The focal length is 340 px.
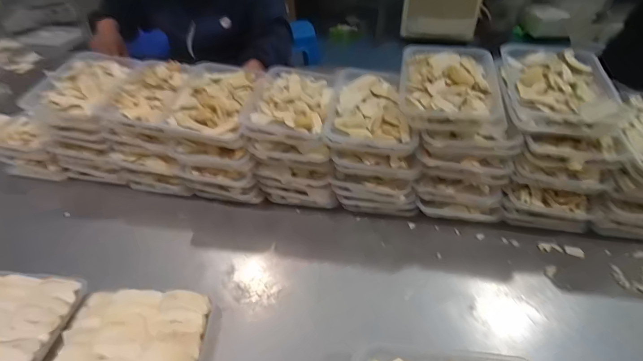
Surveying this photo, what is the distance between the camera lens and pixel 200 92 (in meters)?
0.57

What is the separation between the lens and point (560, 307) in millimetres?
482

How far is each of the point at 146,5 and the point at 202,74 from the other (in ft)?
2.17

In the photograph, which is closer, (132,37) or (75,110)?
(75,110)

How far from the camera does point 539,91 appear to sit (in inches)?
18.64

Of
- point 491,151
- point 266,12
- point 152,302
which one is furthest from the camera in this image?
point 266,12

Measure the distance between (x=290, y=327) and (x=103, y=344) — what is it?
0.23 m

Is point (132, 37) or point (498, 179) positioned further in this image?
point (132, 37)

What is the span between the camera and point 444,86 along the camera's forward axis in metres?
0.49

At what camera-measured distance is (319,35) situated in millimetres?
2587

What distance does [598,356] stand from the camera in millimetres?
438

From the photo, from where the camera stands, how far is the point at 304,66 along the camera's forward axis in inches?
81.90

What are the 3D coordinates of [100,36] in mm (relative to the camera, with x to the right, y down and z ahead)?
(-622, -407, 961)

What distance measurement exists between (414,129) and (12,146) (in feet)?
2.32

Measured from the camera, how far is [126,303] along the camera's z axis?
45.6cm

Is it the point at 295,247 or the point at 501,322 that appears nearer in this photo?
the point at 501,322

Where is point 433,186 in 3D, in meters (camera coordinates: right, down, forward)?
(0.182, 0.009, 0.554)

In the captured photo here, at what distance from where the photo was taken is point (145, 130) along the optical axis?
54.6cm

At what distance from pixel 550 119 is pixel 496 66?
4.54 inches

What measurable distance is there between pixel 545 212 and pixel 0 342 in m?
0.78

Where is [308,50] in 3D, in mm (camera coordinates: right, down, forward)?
(-76, -770, 2019)

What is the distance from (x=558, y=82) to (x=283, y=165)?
419 millimetres

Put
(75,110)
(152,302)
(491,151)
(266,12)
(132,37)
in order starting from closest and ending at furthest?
(152,302)
(491,151)
(75,110)
(266,12)
(132,37)
